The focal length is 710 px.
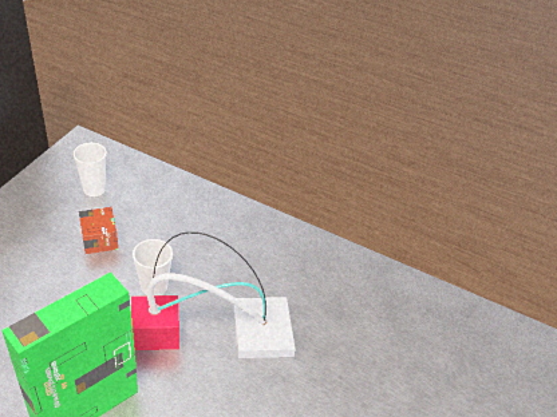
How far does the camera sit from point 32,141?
1.871 meters

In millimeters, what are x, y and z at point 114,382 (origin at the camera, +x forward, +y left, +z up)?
(1178, 282, -301)

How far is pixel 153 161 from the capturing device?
1732 millimetres

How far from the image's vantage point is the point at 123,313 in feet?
3.540

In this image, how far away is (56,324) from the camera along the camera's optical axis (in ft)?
3.274

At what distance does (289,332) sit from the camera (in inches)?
53.46

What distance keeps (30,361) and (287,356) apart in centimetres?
52.7

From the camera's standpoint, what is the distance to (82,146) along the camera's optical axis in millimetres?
1584

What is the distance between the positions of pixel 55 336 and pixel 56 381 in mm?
110

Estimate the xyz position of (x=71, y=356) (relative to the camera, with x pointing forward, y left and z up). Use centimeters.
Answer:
(104.6, 31.7, -22.7)

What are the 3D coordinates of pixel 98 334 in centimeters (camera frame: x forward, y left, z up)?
(106.4, 27.9, -19.6)

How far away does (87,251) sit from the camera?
1.483 metres

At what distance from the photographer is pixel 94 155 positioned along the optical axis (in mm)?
1609

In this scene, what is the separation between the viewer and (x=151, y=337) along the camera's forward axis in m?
1.296
